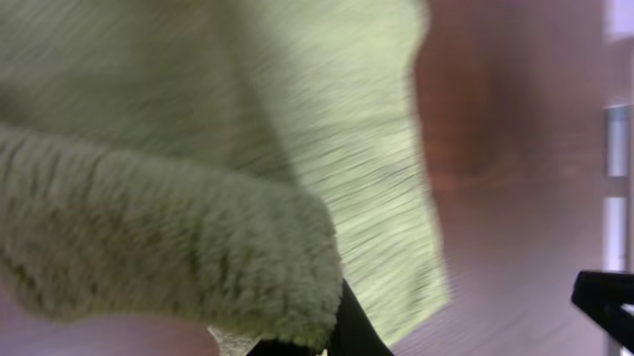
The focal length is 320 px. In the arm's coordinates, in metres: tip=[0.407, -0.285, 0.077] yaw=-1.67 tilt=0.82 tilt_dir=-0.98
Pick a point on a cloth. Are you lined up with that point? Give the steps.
Cloth: at (252, 88)
Going straight down, the gripper lands at: (212, 249)
Offset right in the image ≈ 0.017 m
Offset up in the image ≈ 0.082 m
Image right, in the arm's axes = (cos(yaw), sin(yaw)) = (cos(-1.67), sin(-1.67)) = (-0.099, -0.995)
Image up, in the arm's axes = (-sin(yaw), cos(yaw)) = (0.995, -0.099)
Move = offset right · image right + offset up · image up = 0.017 · (-0.099, -0.995) + 0.082 · (0.995, -0.099) = (0.080, -0.025) m
Goal = tip + move = (0.407, -0.285) + (0.080, -0.025) = (0.487, -0.310) m
Length of the move = √(0.080² + (-0.025)²) = 0.084 m
Lined up (within 0.02 m)? 0.084 ≥ 0.02, so no
